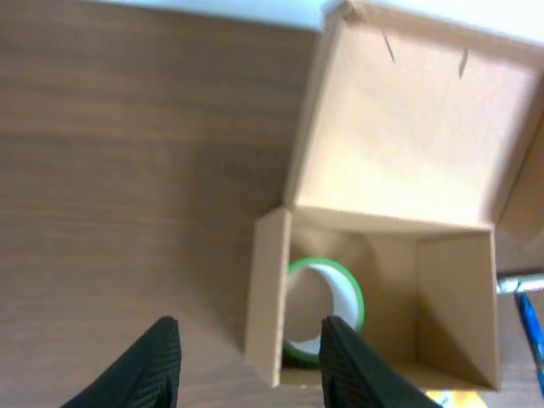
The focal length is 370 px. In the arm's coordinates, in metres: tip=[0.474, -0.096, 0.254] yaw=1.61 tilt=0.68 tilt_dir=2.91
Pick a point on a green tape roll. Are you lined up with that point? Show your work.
Green tape roll: pixel (348, 305)
Going straight down, the gripper lands at: (194, 293)
Error right in the image ≈ 0.144 m
Error up in the image ≈ -0.011 m
Image right, in the arm's axes = (cos(yaw), sin(yaw)) = (cos(1.61), sin(1.61)) = (-0.039, 0.999)
Image up, in the arm's axes = (-sin(yaw), cos(yaw)) = (-0.999, -0.039)
Move = error right × image right + error up × image up = 0.144 × (-0.039, 0.999) + (-0.011) × (-0.999, -0.039) = (0.005, 0.144) m
Goal = tip + move = (0.474, -0.096) + (0.005, 0.144) = (0.479, 0.048) m
Length of the move = √(0.005² + 0.144²) = 0.144 m
Lined up (within 0.02 m)? 0.144 ≥ 0.02, so no
